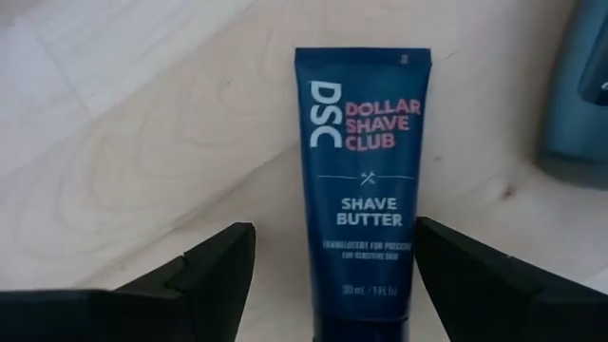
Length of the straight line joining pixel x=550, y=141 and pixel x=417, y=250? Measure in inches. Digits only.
2.1

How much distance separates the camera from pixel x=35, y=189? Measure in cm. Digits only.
10.9

